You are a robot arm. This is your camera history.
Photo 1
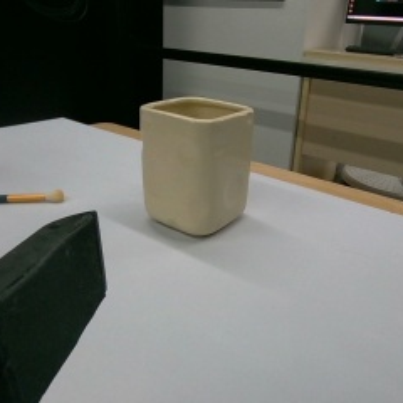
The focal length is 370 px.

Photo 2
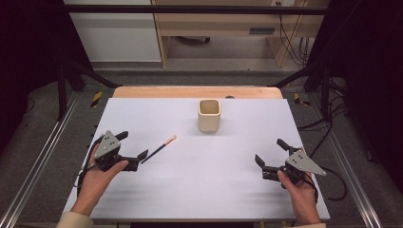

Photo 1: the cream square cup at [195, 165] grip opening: 3.8 inches.
